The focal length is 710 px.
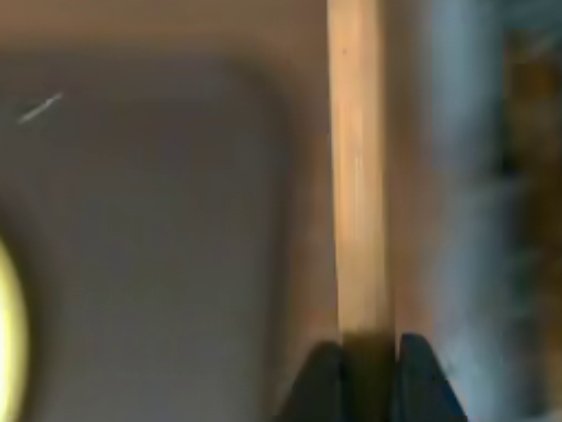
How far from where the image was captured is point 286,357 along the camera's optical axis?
1.024ft

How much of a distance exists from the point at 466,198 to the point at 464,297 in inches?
1.36

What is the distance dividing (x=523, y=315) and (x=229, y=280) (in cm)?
12.9

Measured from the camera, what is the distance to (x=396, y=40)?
0.352 m

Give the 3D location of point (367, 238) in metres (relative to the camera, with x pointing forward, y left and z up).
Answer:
(0.087, -0.011, -0.003)

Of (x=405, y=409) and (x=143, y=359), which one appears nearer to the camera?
(x=405, y=409)

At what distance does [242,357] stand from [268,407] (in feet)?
0.078

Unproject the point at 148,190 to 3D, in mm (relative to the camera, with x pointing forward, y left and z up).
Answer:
(344, 61, 11)

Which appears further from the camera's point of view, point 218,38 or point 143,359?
point 218,38

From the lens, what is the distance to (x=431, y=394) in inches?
2.92

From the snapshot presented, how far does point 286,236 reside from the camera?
32.7 centimetres

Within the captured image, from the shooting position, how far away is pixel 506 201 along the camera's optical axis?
31.2 cm

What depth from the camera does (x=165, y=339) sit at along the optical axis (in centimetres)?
32.3

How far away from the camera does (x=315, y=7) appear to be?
363 millimetres

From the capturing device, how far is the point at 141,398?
31.7cm

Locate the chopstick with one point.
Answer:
[352,36]

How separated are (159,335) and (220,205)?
0.206ft

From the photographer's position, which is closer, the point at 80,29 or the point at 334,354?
the point at 334,354
